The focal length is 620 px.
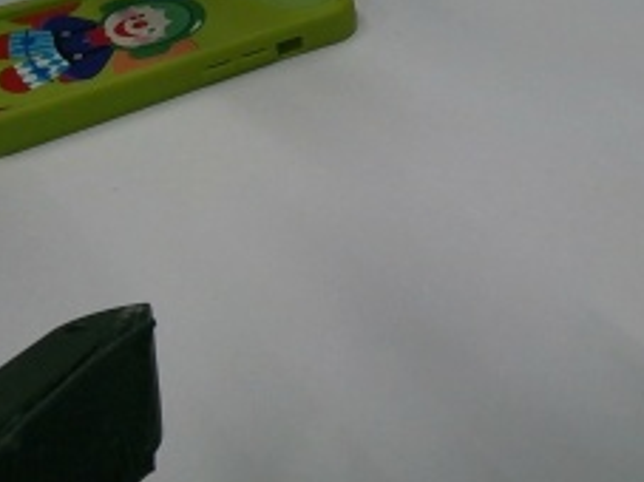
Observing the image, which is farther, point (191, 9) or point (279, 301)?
point (191, 9)

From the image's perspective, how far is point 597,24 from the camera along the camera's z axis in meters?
0.244

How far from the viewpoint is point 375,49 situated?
24.4 cm

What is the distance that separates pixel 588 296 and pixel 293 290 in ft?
0.260

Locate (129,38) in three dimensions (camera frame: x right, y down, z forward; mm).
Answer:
(-70, -74, 242)

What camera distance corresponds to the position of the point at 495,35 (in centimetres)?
24.4

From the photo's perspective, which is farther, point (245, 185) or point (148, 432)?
point (245, 185)

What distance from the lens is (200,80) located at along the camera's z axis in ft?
0.767

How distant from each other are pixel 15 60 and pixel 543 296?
7.90 inches

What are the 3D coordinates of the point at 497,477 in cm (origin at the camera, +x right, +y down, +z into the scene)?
(3.8, 5.2, 12.8)

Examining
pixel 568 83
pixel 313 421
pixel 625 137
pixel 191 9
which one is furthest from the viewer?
pixel 191 9

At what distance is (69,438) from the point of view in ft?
0.230

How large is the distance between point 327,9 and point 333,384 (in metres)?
0.155

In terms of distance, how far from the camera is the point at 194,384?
15.4 centimetres

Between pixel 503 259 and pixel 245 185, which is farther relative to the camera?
pixel 245 185

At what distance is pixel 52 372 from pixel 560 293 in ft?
0.418

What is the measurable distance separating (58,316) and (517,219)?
0.427ft

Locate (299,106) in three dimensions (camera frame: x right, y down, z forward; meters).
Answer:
(-0.007, -0.047, 0.224)

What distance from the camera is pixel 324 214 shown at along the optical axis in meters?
0.187

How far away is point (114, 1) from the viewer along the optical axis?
0.863 ft

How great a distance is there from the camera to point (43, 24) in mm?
254

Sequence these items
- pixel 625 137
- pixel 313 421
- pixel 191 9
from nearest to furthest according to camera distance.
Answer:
pixel 313 421
pixel 625 137
pixel 191 9

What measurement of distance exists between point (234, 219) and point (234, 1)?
11.1 cm
